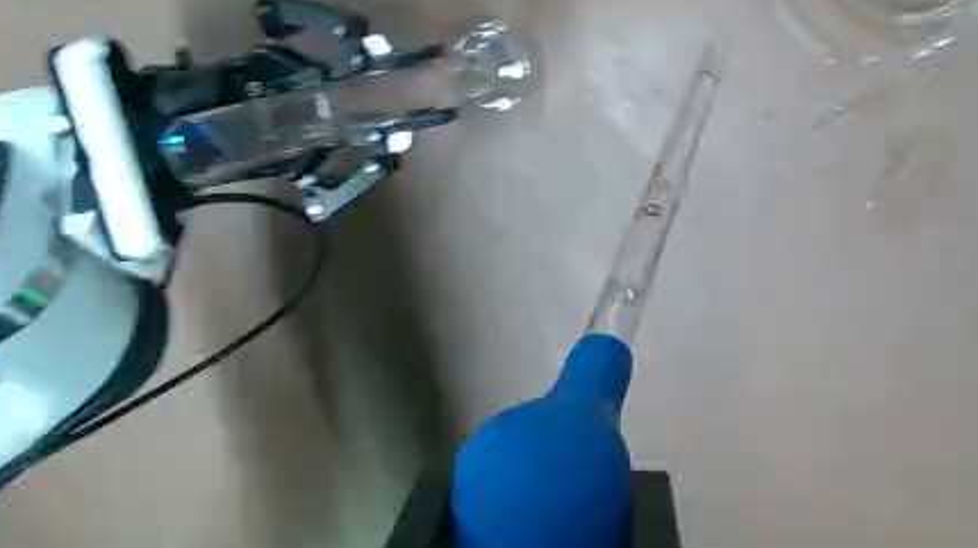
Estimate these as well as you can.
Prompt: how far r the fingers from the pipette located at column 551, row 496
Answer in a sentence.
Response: Right now, the pipette located at column 551, row 496 is 25 mm from the gripper tips.

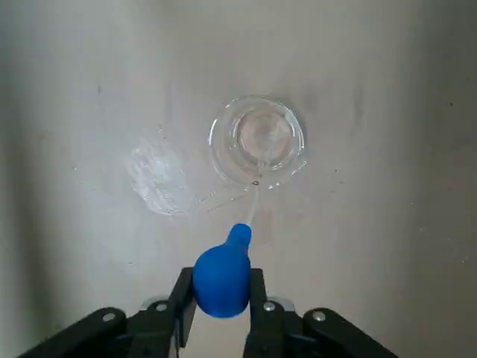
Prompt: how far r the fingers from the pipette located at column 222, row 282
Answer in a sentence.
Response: Right now, the pipette located at column 222, row 282 is 24 mm from the gripper tips.

